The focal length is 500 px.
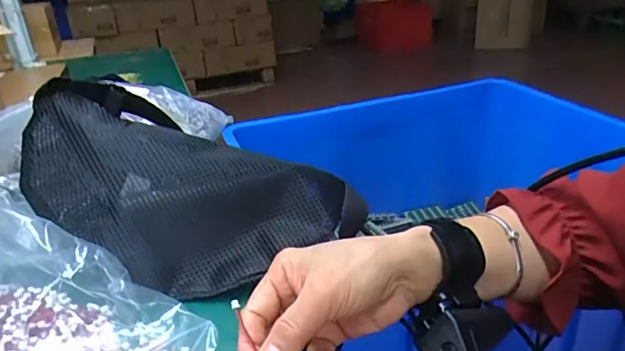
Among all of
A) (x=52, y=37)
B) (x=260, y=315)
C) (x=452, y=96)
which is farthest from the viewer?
(x=52, y=37)

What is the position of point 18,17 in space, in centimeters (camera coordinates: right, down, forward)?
(-62.9, -33.9, 106.3)

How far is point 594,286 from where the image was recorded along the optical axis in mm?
365

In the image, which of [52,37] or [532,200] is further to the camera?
[52,37]

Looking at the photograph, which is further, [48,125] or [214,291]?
[48,125]

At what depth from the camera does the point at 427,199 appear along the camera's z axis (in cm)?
108.5

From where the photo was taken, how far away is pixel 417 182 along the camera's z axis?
1.060 metres

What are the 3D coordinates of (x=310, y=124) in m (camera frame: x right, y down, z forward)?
(-0.003, -0.092, 0.894)

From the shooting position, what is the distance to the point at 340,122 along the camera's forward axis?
91.8cm

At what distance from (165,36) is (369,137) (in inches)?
82.83

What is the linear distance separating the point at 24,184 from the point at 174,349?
0.660 feet

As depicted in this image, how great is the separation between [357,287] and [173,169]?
202mm

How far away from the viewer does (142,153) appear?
1.386ft

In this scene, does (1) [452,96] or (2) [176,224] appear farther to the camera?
(1) [452,96]

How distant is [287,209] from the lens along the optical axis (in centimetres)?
41.1

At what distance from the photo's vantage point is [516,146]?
1.002 meters

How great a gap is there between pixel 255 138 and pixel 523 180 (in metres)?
0.585

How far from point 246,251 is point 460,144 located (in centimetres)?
71.3

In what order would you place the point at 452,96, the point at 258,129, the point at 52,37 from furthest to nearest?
the point at 52,37, the point at 452,96, the point at 258,129

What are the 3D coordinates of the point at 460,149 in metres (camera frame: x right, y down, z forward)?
(0.301, -0.053, 1.011)

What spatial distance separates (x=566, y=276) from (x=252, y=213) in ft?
0.780

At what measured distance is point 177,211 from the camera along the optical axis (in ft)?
1.307

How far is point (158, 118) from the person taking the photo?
49.3 cm
